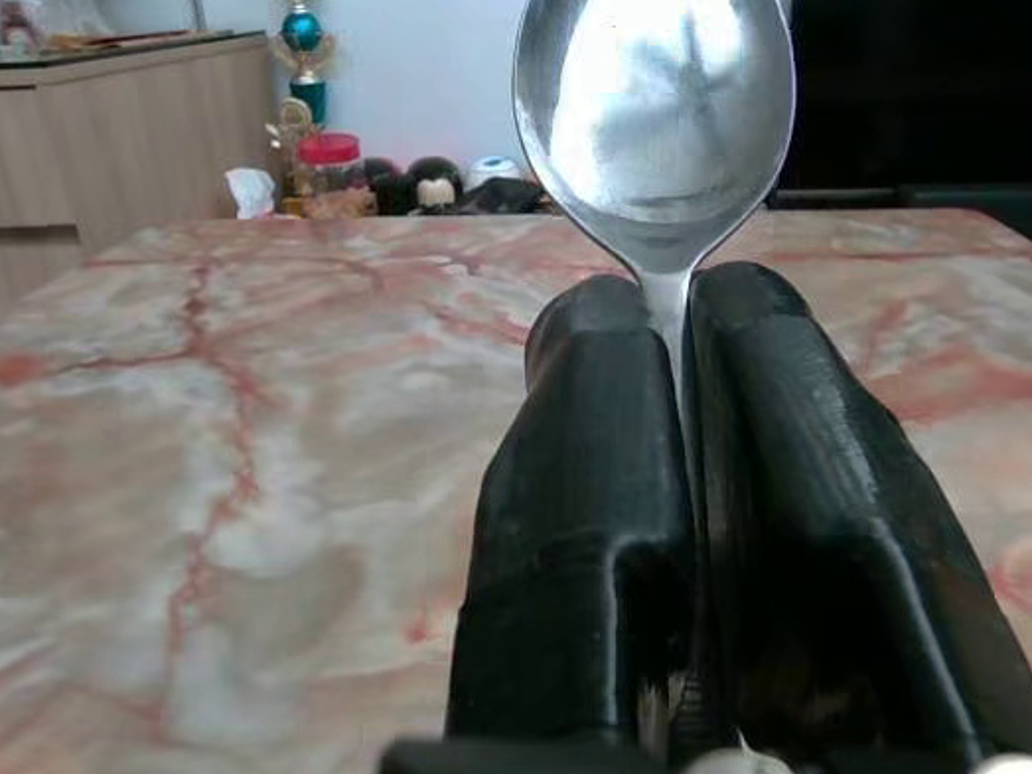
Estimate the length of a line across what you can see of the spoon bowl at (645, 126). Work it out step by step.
True size ~ 4.1 cm
Edge pixels: (513, 64), (772, 186)
Apparent size = sqrt((772 - 513)**2 + (186 - 64)**2) = 286 px
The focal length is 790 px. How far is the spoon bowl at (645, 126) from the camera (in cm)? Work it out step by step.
Distance from the camera = focal length * true size / apparent size = 790 * 4.1 / 286 = 11.3 cm
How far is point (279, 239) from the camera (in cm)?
80.2
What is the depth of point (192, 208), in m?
1.093
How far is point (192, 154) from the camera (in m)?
1.097
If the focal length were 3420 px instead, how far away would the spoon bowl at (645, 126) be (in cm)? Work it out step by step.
Distance from the camera = focal length * true size / apparent size = 3420 * 4.1 / 286 = 49.0 cm
